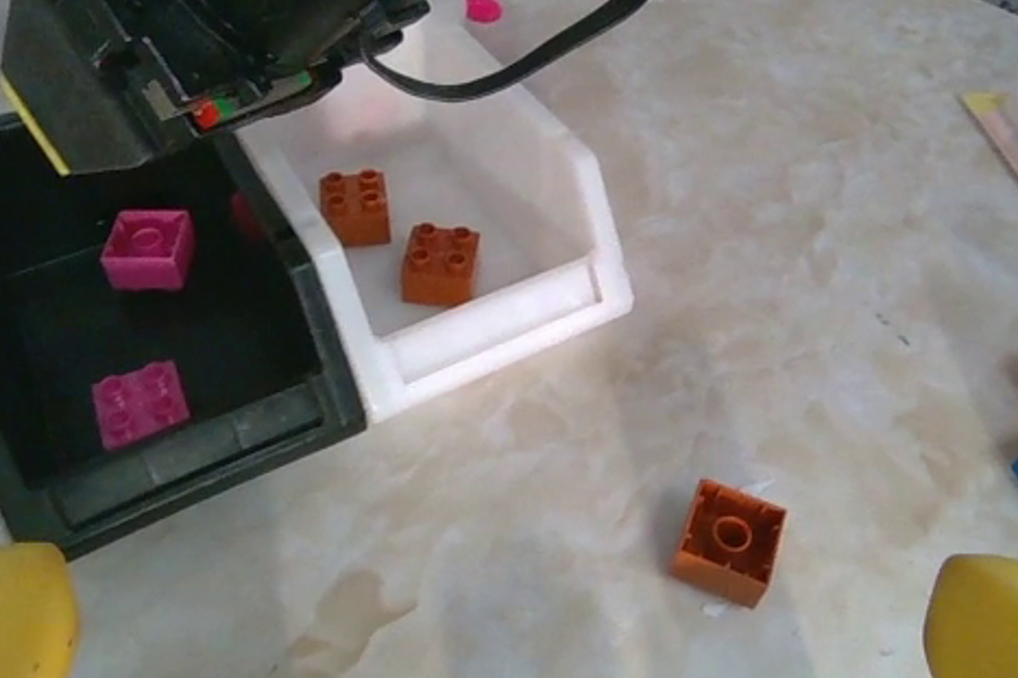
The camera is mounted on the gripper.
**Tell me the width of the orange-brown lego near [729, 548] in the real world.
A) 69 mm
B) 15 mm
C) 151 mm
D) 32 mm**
D)

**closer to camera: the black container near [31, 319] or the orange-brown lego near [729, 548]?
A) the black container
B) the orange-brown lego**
B)

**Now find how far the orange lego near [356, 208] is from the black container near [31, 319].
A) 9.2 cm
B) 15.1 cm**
B)

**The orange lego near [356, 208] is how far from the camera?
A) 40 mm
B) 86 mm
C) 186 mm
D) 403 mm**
D)

